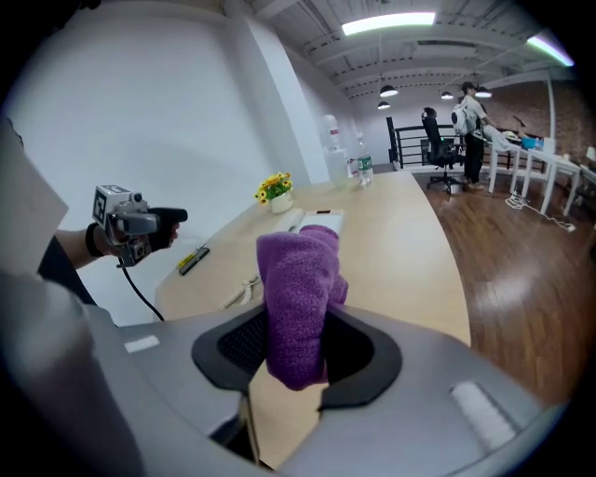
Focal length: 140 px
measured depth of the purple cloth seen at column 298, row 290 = 8.4 cm
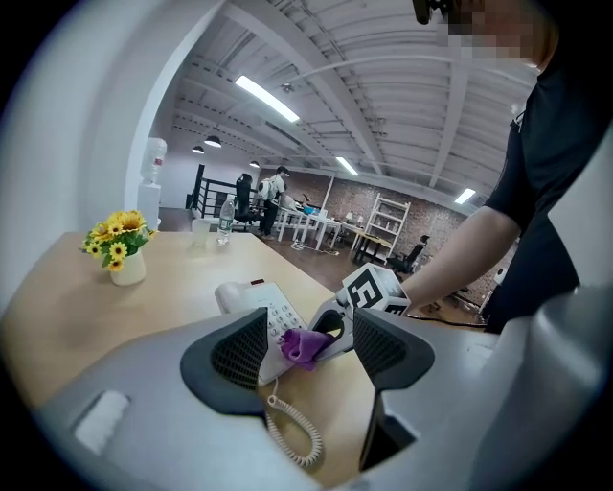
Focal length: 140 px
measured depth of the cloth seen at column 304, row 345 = 20.4 cm
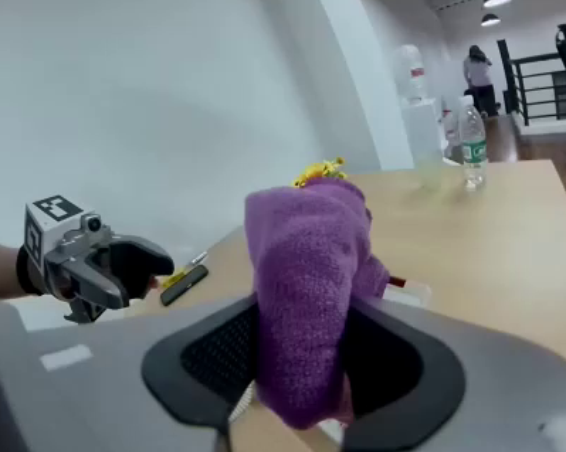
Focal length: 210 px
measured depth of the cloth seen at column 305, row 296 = 8.6 cm
